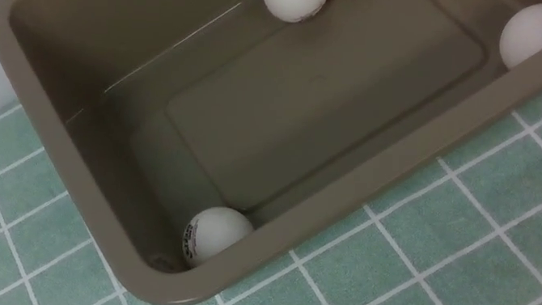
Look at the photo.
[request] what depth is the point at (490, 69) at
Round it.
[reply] 17 inches
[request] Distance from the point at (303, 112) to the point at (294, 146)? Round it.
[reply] 1 inch
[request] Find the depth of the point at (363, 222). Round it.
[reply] 16 inches
